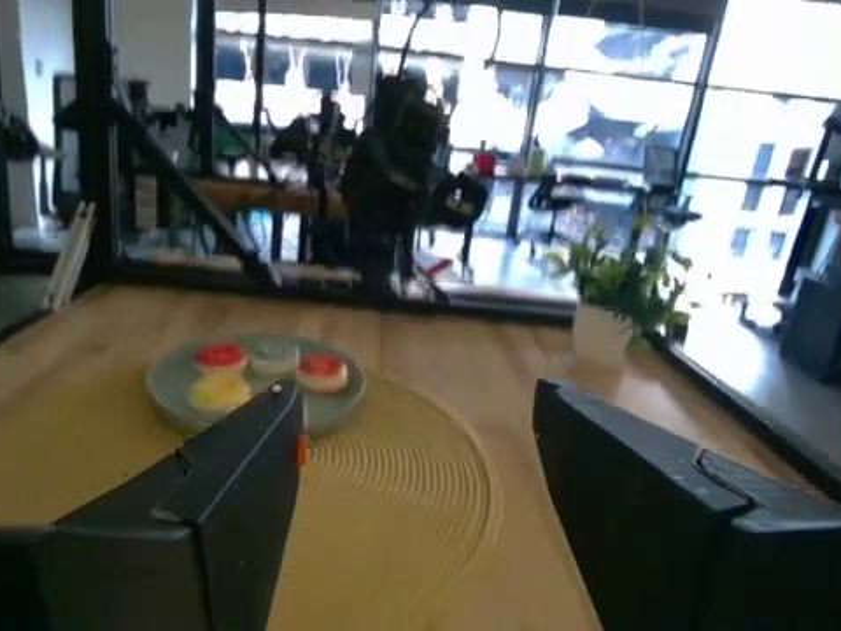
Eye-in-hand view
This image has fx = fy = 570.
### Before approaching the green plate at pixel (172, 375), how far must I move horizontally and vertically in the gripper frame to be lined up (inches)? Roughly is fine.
left 7 in, down 7 in

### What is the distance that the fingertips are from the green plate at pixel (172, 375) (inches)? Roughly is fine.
17 in

